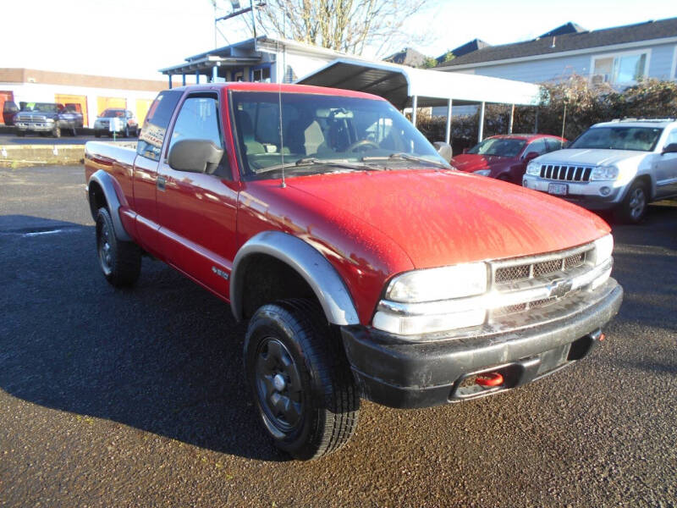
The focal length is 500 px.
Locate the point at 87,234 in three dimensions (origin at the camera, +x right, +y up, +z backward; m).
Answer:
(-3.68, 0.28, -7.37)

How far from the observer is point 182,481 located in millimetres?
2398

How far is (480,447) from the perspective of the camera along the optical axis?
2701mm

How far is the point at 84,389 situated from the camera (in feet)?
10.4

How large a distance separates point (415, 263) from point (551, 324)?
2.48 ft

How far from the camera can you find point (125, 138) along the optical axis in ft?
97.5

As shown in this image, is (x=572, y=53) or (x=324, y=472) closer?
(x=324, y=472)

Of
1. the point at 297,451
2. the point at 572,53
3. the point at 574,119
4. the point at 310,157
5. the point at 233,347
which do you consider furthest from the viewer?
the point at 572,53

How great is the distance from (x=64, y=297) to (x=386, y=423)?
3.46 m

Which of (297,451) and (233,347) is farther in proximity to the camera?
(233,347)

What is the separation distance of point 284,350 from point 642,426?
2106 millimetres

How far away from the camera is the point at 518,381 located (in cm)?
226

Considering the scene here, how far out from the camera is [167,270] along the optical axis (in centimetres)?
580

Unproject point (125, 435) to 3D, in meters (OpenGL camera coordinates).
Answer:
(-1.16, -0.99, -2.73)

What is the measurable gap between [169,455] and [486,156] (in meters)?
9.72

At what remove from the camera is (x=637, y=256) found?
6.39 meters

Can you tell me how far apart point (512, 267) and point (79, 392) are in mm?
2677

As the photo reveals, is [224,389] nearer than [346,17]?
Yes

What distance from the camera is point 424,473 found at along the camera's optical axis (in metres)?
2.49

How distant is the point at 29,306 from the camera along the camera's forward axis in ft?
14.8

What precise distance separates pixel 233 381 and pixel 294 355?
3.85 ft

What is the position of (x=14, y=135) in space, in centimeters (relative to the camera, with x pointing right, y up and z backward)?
(-1921, 701, -2984)

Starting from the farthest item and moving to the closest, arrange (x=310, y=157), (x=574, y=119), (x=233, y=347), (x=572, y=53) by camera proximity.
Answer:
(x=572, y=53)
(x=574, y=119)
(x=233, y=347)
(x=310, y=157)
